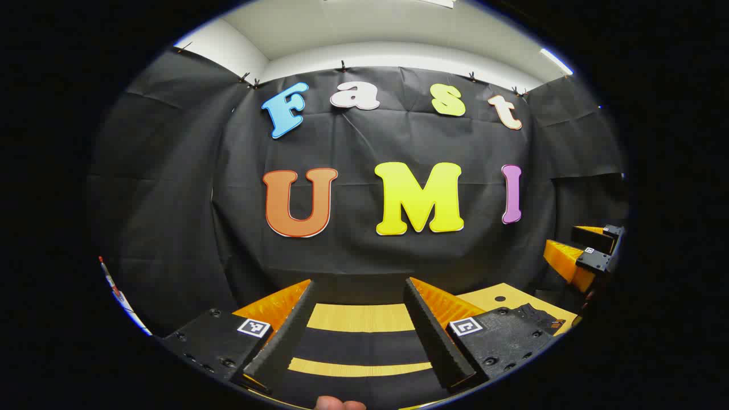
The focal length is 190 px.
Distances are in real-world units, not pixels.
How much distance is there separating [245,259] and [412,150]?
2.831 feet

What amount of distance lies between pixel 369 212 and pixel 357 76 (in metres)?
0.833

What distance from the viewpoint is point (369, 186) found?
25.95 inches

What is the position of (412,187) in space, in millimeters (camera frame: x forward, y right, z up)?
(647, 177, 92)

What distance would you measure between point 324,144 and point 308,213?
1.058ft

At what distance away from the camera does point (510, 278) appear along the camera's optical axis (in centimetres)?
63.3

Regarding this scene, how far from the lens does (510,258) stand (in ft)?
2.076

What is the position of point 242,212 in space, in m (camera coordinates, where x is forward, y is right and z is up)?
(0.635, -0.499, -0.016)

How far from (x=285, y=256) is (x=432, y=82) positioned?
1211 millimetres

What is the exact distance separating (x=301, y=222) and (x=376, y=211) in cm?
28.1

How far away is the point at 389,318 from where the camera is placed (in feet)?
1.755

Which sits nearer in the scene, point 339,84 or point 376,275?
point 376,275

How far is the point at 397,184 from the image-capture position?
2.129ft

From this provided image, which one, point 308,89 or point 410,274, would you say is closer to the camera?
point 410,274

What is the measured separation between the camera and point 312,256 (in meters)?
0.634

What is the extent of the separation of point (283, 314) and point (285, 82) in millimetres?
1180

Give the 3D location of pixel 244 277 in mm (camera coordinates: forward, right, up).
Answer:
(625, -525, -342)

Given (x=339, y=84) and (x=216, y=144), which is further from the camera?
(x=339, y=84)

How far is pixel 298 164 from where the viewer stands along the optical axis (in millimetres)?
677

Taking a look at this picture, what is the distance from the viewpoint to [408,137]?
0.679 metres

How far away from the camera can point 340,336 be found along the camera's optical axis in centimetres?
41.8
